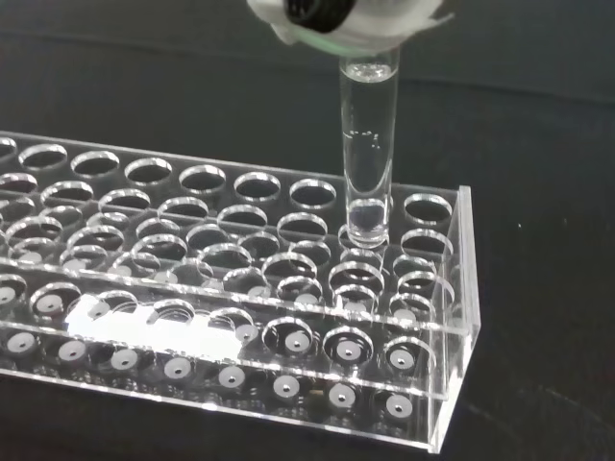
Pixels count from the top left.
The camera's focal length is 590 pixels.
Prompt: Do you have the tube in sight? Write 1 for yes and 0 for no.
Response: 1

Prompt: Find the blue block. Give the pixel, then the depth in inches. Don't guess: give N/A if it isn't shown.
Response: N/A

